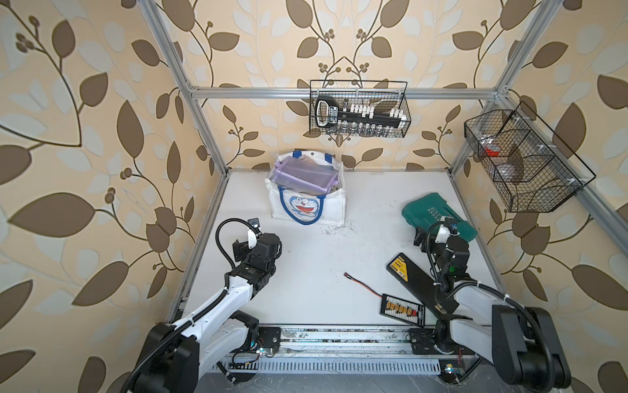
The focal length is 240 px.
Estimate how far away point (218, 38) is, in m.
0.814
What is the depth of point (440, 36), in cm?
80.1
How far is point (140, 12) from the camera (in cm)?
72.8
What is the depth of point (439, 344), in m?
0.688
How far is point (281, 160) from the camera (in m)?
0.974
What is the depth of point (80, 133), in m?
0.544
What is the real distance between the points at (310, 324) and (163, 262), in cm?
54.4
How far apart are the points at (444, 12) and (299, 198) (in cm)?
76.1
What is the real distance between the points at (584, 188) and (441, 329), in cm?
51.8
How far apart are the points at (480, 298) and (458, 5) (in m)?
0.838
